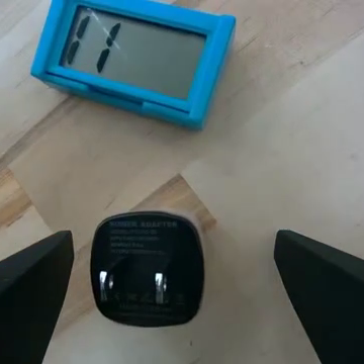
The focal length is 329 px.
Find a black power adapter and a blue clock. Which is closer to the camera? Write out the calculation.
Black power adapter: at (149, 267), depth ≈ 8.2 cm
Blue clock: at (135, 51), depth ≈ 10.5 cm
Compare the depths: 8.2 < 10.5
Answer: black power adapter
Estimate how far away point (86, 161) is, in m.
0.121
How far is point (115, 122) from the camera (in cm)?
11.9
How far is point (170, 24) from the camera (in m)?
0.101
